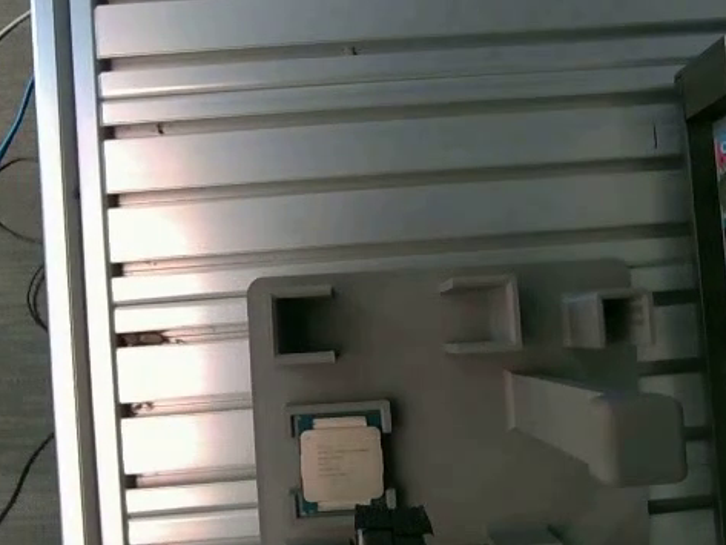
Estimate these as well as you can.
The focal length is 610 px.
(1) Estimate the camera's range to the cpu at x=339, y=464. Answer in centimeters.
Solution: 31.6 centimeters
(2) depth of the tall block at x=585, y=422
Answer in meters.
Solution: 0.220 meters
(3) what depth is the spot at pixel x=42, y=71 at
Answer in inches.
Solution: 13.7 inches
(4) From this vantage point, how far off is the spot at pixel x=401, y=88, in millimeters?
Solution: 357 millimeters
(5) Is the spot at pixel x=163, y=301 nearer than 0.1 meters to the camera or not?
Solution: no
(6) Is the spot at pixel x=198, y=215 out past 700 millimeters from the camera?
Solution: no
